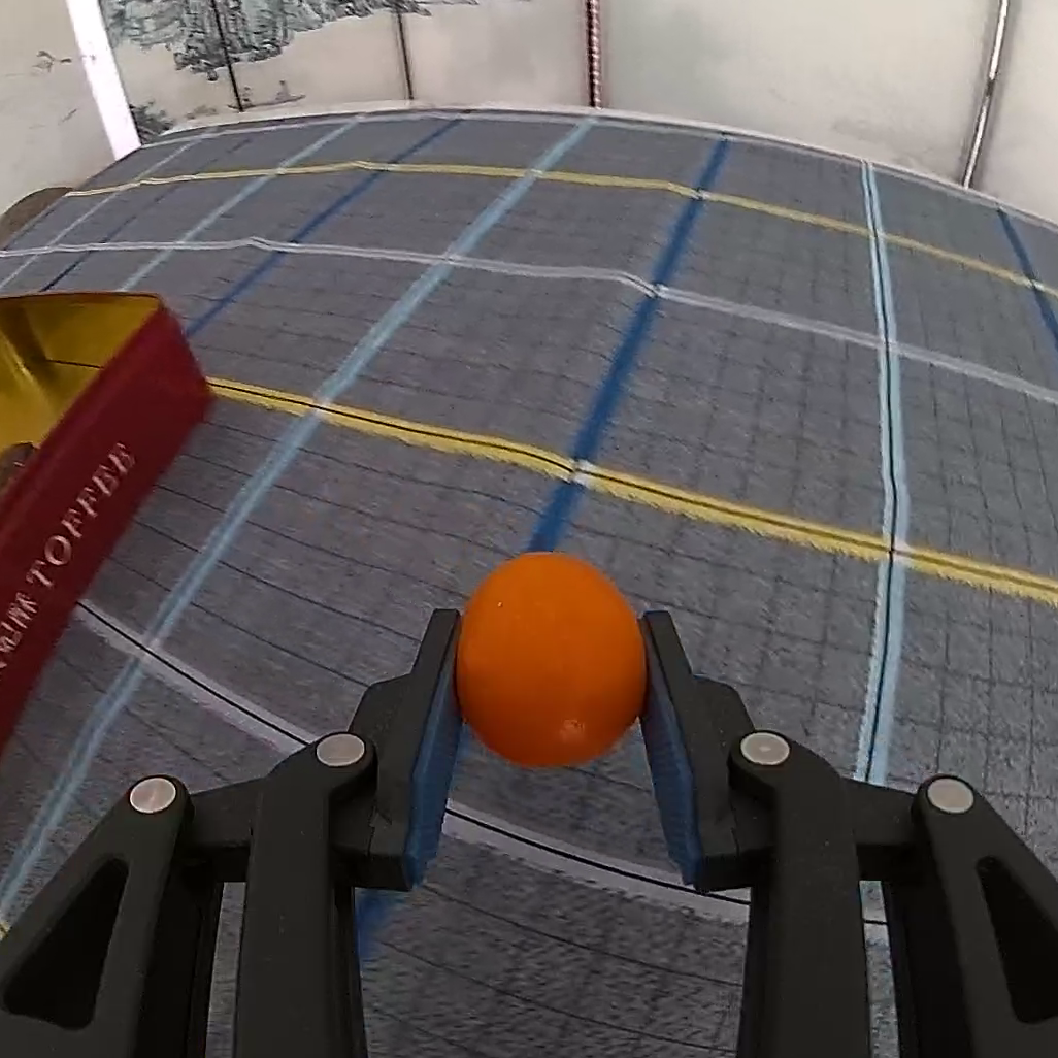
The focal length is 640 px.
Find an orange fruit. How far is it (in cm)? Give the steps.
Position in the image: (550, 649)
Endpoints: (457, 659), (643, 659)
Size in the image = 643 − 457 = 186 px
Actual size ≈ 3.1 cm
Distance = focal length × actual size ÷ size in the image = 640 × 3.1 ÷ 186 = 10.7 cm
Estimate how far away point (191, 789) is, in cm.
13.4
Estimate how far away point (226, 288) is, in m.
0.299
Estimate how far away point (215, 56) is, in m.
1.091
